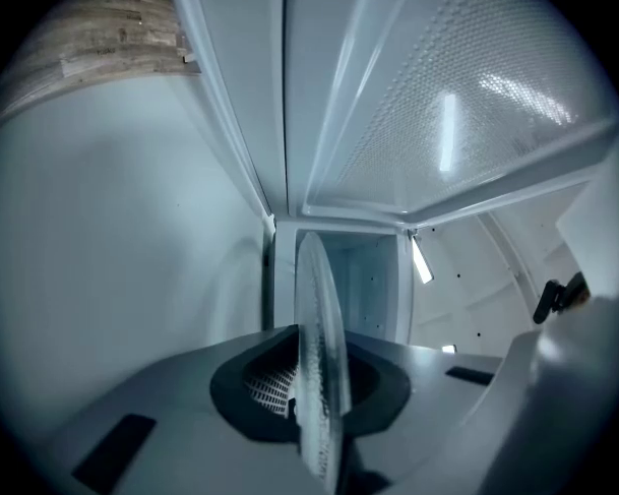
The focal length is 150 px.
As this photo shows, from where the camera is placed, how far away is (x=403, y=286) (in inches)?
8.91

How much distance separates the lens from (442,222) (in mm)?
159

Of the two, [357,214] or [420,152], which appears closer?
[420,152]

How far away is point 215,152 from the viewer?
65mm

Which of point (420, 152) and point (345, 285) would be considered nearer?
point (420, 152)

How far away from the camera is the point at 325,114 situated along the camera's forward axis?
52 mm

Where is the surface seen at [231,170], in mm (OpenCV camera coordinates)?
(-49, -49, 84)

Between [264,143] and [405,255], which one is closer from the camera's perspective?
[264,143]

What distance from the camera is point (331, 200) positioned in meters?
0.16

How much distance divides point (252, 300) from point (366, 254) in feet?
0.94

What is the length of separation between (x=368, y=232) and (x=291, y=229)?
12.1 centimetres

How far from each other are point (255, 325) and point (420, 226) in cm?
26.1

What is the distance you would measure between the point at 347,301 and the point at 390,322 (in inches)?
8.65

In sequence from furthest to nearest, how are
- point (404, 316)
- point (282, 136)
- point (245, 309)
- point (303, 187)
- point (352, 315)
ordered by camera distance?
point (352, 315), point (404, 316), point (245, 309), point (303, 187), point (282, 136)

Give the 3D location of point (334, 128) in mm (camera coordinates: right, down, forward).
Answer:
(13, -59, 64)

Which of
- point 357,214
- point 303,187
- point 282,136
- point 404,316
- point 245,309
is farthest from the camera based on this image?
point 404,316

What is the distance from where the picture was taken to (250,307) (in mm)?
153

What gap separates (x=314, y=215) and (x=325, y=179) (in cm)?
6.7

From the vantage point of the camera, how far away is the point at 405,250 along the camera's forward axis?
0.23 meters

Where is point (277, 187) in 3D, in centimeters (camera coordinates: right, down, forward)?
(-2.4, -4.7, 11.3)

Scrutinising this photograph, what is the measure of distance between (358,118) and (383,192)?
0.313 feet

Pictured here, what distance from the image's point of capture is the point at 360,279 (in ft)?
1.34

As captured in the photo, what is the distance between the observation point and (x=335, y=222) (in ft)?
0.72
